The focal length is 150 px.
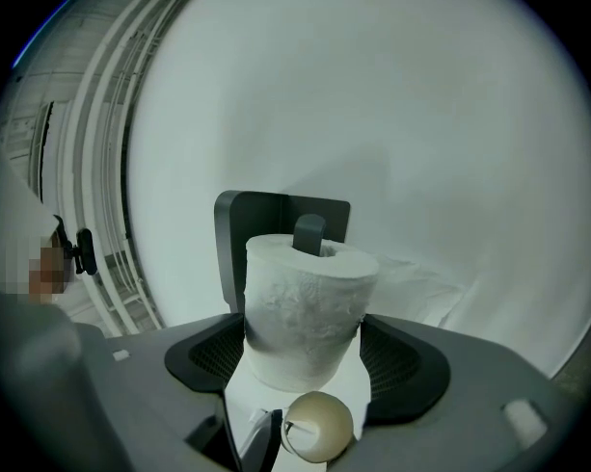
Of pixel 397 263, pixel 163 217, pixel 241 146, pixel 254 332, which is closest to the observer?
pixel 254 332

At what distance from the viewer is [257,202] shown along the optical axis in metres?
0.135

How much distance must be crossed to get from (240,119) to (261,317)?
0.252 metres

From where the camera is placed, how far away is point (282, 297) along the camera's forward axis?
6.1 centimetres

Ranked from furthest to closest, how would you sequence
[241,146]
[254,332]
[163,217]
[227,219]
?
[163,217]
[241,146]
[227,219]
[254,332]

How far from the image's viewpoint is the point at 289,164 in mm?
167

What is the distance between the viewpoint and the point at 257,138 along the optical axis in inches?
6.90

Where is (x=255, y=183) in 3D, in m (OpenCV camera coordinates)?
(-0.055, -0.072, 0.189)

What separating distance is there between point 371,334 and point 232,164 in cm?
25.2

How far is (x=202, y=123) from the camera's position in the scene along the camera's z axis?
0.687 ft

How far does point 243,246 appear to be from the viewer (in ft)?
0.414

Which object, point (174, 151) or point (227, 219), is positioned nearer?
point (227, 219)

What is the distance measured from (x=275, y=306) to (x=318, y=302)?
20 mm

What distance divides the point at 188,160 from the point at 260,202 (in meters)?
0.248

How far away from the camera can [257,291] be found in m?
0.068

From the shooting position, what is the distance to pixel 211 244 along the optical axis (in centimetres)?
26.0

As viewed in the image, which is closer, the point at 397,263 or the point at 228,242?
the point at 228,242

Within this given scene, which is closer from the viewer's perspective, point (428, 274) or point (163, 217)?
point (428, 274)

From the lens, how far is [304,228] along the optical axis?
3.92 inches

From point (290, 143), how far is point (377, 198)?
0.120m

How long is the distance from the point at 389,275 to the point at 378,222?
0.061 metres

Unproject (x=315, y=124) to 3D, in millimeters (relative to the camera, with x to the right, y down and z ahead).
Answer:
(23, -128, 143)

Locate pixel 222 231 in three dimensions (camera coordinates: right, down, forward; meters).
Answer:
(-0.058, -0.004, 0.108)
